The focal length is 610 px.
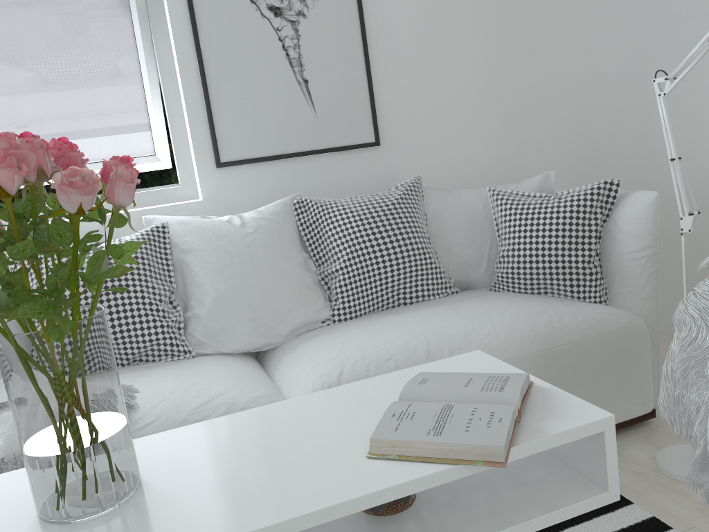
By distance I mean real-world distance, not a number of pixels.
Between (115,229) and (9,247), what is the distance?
5.56 feet

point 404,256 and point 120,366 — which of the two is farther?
point 404,256

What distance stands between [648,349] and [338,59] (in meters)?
1.65

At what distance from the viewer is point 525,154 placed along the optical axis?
9.75 ft

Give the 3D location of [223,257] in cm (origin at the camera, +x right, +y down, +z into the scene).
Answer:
(-44, -3, 206)

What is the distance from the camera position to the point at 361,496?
911 mm

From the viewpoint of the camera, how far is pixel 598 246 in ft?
6.78

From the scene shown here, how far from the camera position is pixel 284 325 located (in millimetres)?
2043

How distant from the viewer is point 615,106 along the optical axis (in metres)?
2.91

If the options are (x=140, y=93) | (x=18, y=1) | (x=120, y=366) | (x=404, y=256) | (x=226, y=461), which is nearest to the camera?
(x=226, y=461)

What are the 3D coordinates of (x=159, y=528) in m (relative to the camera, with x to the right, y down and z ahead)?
(-0.29, 0.38, 0.90)

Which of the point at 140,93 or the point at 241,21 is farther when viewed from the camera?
the point at 140,93

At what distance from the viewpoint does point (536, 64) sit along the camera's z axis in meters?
2.93

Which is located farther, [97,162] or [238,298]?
[97,162]

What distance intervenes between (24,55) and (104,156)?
527mm

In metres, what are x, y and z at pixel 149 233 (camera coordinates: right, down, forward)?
(-0.70, -0.11, 2.10)

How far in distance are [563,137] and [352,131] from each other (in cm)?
111

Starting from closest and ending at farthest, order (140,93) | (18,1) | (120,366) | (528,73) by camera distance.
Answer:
(120,366), (18,1), (140,93), (528,73)

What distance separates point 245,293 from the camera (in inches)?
79.4

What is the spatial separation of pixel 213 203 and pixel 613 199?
152 cm

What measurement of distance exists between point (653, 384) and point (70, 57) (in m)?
2.55

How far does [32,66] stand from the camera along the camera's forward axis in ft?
8.20

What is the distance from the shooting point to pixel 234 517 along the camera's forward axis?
90 centimetres
